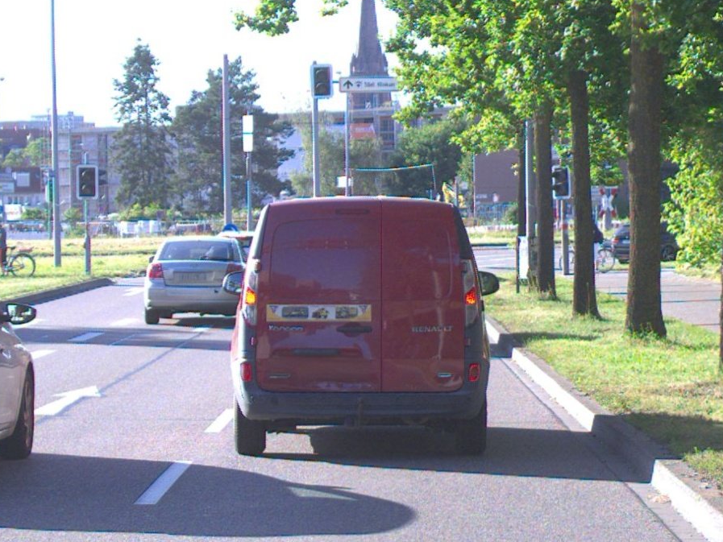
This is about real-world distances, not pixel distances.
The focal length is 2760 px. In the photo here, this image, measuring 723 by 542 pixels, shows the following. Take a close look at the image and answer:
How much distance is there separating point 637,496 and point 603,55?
27.4 m

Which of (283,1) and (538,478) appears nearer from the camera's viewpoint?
(538,478)

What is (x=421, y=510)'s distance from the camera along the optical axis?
15048 mm

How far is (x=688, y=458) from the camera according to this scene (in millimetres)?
16777

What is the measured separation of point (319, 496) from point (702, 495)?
2.27m

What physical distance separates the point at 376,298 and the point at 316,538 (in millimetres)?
4412

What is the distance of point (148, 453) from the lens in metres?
19.2

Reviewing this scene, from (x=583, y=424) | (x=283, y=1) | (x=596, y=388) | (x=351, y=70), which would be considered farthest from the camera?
(x=351, y=70)

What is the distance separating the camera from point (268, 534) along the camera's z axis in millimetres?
14016

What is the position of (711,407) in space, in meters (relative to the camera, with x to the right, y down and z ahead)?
(2.77, 1.07, 21.84)

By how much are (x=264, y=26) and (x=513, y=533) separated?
73.4 feet

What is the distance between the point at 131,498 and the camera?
1585 centimetres

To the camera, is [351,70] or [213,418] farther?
[351,70]

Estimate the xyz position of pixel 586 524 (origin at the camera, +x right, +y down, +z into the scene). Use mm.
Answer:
(1183, 1325, 14514)

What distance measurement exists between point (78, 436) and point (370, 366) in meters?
3.56

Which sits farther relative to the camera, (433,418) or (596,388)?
(596,388)

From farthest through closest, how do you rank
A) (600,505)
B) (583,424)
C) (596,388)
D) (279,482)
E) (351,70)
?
(351,70) → (596,388) → (583,424) → (279,482) → (600,505)

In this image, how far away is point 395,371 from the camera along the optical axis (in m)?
18.0

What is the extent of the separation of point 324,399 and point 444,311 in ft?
3.21

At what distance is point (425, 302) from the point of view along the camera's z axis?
18044 mm

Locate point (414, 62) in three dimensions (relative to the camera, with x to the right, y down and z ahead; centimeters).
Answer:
(128, -494, 6586)

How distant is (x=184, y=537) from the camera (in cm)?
1388

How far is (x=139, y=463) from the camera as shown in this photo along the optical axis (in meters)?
18.4
